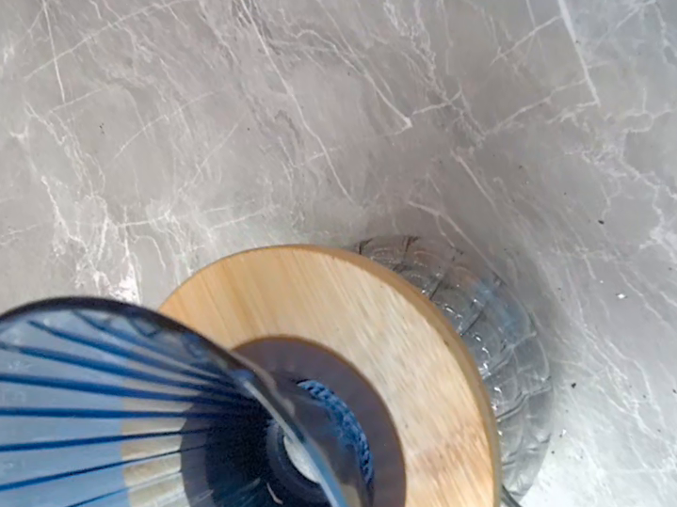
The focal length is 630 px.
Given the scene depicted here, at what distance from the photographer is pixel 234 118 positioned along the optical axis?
27.7 centimetres

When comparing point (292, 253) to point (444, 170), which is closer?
point (292, 253)

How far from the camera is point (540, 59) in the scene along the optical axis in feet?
0.742

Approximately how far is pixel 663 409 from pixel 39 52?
0.309 meters

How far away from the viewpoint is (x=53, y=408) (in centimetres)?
12.5

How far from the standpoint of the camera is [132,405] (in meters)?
0.134

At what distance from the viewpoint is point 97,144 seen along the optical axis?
0.306 meters

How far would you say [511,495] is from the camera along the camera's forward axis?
23.7 centimetres

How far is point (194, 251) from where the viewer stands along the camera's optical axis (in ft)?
0.948

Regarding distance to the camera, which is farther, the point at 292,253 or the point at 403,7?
the point at 403,7

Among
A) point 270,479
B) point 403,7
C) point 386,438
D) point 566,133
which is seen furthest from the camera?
point 403,7

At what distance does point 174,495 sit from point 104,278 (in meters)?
0.182

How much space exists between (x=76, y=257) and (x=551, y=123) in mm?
225

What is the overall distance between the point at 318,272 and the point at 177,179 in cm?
16.4

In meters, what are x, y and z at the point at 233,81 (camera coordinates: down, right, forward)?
(-0.068, -0.043, 0.277)

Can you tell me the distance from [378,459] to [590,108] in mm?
146

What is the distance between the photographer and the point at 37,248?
32.4cm

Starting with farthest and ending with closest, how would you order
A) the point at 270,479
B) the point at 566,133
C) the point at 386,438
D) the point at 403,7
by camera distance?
the point at 403,7 → the point at 566,133 → the point at 270,479 → the point at 386,438

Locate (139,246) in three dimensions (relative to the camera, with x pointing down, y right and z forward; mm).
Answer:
(-2, -89, 300)

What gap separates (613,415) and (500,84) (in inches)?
4.78

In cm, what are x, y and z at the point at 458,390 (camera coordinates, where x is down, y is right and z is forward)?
(2.8, 2.6, 13.4)

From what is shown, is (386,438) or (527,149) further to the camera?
(527,149)

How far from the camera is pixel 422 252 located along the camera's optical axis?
0.797ft
